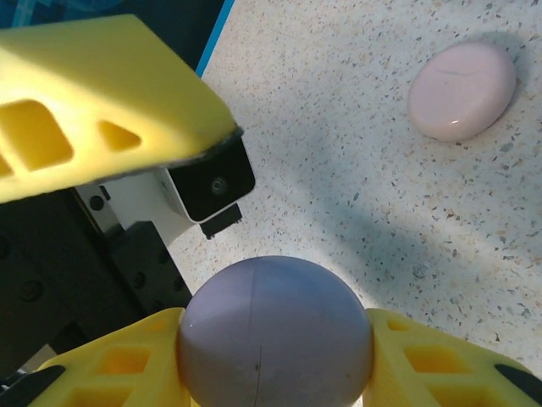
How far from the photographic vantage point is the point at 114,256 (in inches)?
4.14

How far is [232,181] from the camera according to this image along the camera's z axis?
0.16m

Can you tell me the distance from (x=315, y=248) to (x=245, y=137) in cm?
17.0

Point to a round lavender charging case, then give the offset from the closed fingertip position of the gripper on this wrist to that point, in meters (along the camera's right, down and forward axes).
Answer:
(276, 336), offset (0.000, -0.008, -0.024)

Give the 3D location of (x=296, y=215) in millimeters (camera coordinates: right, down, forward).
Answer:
(19, 7, 257)

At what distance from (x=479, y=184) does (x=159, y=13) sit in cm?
54.6

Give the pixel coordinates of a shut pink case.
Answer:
(463,91)

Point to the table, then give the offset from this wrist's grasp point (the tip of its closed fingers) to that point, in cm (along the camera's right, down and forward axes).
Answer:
(355,170), offset (5.4, -5.9, 12.9)

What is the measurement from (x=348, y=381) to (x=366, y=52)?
0.770 ft

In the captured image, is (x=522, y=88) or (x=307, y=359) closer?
(x=307, y=359)

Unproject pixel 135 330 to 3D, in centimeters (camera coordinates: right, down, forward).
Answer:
(-3.2, 2.9, 7.8)

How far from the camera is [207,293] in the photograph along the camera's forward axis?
7.6cm

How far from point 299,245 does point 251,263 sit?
0.17 m

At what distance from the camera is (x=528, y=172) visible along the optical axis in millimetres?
143

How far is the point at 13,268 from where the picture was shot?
8.8cm

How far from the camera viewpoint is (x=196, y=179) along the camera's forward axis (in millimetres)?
149

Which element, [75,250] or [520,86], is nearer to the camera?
[75,250]

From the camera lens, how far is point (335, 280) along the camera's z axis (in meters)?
0.08

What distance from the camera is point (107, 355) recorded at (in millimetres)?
67

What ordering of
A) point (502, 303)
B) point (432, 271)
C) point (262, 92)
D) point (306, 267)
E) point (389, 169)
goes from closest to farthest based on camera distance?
point (306, 267)
point (502, 303)
point (432, 271)
point (389, 169)
point (262, 92)
